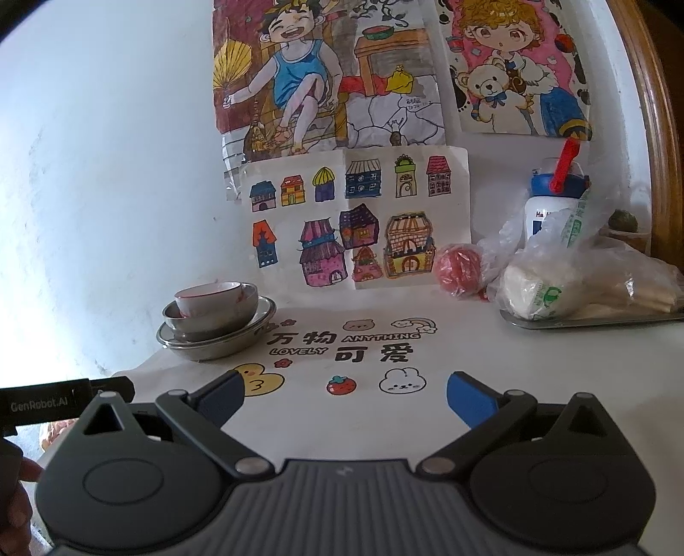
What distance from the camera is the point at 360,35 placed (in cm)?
38.2

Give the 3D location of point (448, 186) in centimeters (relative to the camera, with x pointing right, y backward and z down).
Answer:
(15.8, -45.3, -17.1)

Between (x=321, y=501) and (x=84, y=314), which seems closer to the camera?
(x=321, y=501)

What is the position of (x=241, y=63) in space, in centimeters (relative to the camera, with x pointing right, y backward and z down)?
(-18.2, -41.6, -40.5)

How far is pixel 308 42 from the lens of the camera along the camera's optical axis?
394 mm

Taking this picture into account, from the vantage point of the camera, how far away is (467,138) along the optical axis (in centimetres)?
41.9

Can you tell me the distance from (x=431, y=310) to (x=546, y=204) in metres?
0.224

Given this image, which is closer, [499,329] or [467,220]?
[499,329]

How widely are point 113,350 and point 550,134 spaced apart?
1111 mm

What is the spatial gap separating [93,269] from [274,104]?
0.612 meters

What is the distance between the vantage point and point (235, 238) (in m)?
0.535

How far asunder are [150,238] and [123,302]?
0.665 feet

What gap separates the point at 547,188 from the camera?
35.5 cm

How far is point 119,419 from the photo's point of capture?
6.0 centimetres

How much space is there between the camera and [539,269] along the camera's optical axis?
29.1cm

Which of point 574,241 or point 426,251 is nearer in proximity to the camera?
point 574,241

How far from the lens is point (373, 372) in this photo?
0.950 feet

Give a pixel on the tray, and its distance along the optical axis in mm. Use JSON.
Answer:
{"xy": [598, 321], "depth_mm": 267}
